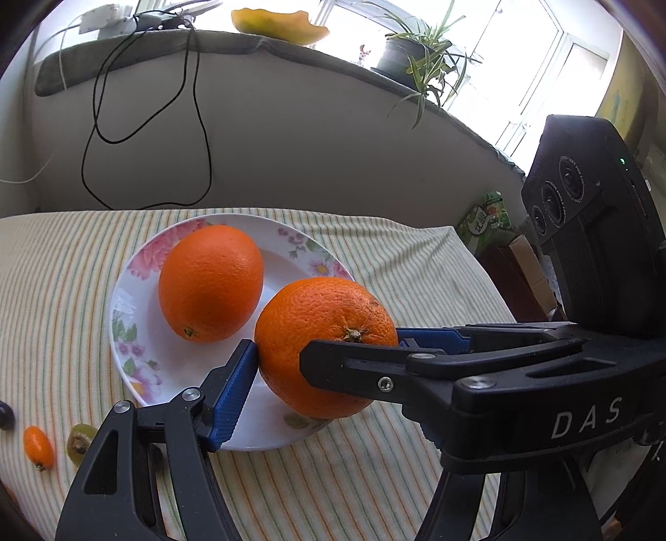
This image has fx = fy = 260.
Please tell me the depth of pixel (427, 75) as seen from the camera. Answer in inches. 11.5 inches
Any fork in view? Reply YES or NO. NO
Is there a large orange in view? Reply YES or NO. YES
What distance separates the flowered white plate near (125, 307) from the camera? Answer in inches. 4.8 inches
